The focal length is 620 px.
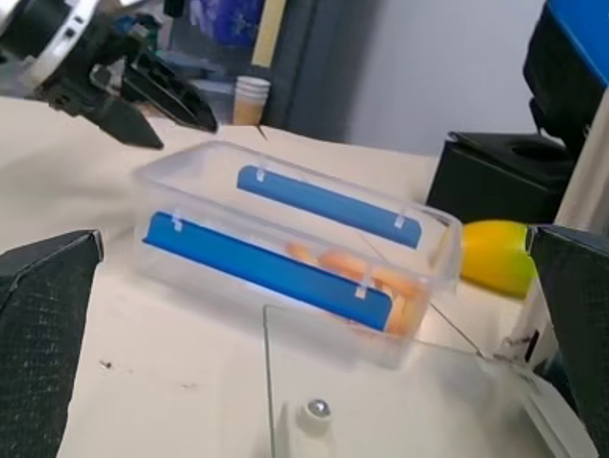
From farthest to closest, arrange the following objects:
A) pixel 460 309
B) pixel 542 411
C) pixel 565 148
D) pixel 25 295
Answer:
pixel 565 148
pixel 460 309
pixel 542 411
pixel 25 295

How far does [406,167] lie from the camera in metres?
0.781

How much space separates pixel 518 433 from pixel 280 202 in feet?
0.732

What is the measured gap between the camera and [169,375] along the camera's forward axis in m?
0.313

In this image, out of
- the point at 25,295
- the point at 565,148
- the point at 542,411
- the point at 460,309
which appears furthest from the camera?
the point at 565,148

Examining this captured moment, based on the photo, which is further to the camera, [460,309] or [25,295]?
[460,309]

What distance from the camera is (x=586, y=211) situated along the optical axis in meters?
0.309

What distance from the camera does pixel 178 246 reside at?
352mm

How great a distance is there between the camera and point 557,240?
0.095 meters

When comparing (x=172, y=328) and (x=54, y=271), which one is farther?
(x=172, y=328)

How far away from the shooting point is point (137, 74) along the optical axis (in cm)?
39.5

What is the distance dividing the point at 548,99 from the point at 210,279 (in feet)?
1.429

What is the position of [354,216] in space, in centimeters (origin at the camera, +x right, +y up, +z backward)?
(3.7, 1.0, -45.6)

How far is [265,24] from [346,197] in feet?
2.830

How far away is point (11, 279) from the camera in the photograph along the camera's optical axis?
7.3cm

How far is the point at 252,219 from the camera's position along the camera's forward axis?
350 millimetres

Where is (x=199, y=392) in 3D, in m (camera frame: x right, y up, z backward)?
(-0.051, -0.079, -0.305)

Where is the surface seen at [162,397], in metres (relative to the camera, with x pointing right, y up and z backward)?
(-0.067, -0.079, -0.295)

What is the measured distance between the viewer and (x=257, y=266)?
34.6 centimetres

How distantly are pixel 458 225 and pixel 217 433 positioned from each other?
0.228m

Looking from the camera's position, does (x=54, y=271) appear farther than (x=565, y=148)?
No

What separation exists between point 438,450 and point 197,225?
0.172 m

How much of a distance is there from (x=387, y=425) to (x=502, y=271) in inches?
8.76
